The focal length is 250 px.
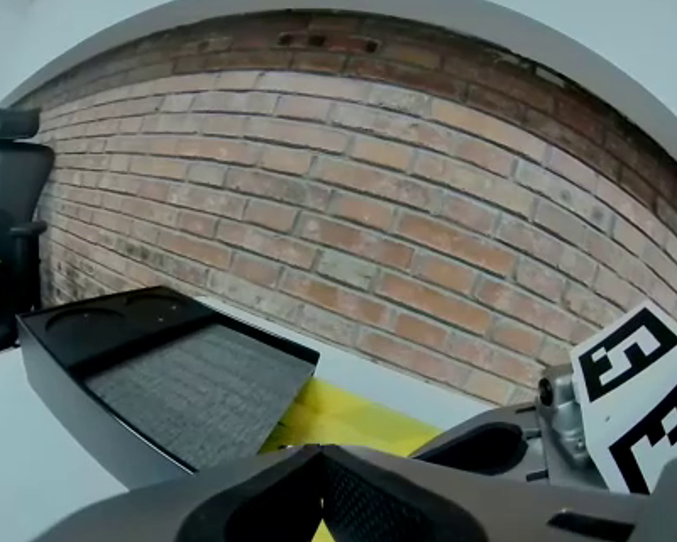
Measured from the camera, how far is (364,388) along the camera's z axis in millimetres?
382

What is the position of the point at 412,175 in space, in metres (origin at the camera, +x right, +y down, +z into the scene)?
(0.136, -0.180, 0.471)

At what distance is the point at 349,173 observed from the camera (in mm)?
491

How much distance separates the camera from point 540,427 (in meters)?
0.120

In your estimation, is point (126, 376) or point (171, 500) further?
point (126, 376)

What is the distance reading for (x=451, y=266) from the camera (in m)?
0.464

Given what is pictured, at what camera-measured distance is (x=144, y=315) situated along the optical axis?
22.8cm

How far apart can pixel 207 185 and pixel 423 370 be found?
62.3 centimetres

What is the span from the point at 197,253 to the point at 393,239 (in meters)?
0.441

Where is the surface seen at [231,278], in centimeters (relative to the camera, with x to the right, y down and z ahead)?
(-24.0, 1.2, 54.6)

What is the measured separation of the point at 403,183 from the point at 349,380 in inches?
14.43

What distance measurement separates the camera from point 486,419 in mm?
160

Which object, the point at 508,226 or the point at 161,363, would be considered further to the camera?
the point at 508,226

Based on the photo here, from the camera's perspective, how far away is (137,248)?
59.6 centimetres

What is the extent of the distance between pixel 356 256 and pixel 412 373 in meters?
0.260

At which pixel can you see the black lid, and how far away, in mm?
(180, 381), 174 mm

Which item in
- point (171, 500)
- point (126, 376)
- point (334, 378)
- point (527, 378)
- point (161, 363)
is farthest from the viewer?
point (527, 378)

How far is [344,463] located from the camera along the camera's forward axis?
7.7 cm
